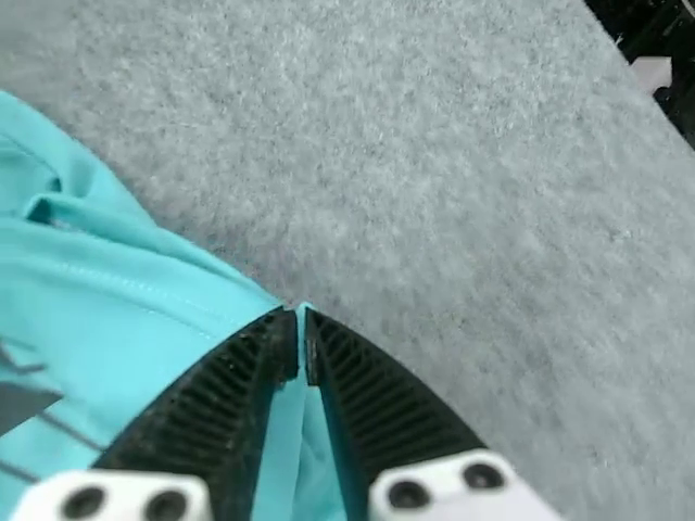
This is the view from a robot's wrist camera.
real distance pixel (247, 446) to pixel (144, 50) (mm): 160
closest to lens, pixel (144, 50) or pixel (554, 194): pixel (144, 50)
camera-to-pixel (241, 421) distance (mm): 92
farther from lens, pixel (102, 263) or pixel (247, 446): pixel (102, 263)
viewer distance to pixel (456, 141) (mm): 225
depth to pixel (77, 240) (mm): 157
